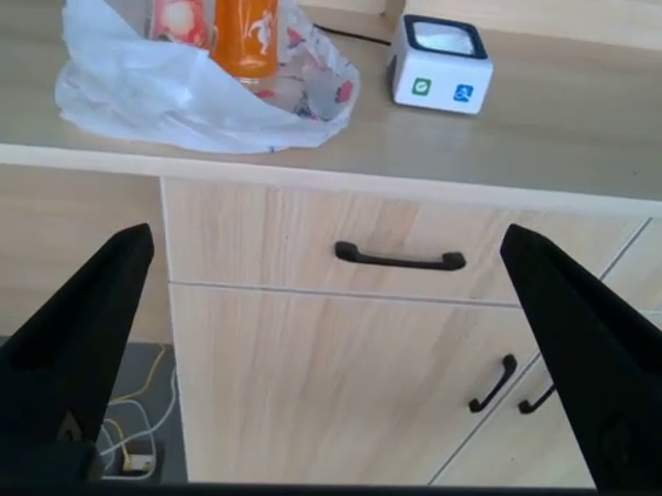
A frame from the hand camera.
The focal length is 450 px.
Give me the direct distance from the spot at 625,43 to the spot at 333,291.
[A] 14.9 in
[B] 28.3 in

[B]

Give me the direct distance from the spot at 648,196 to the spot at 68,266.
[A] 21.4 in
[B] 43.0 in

[B]

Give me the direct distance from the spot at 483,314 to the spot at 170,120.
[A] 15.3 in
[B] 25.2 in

[A]

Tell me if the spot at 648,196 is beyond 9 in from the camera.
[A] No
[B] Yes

[B]

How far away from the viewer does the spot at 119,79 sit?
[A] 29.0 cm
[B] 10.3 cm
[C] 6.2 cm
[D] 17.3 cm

[A]

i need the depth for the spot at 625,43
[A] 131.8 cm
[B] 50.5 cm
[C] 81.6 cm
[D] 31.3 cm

[C]

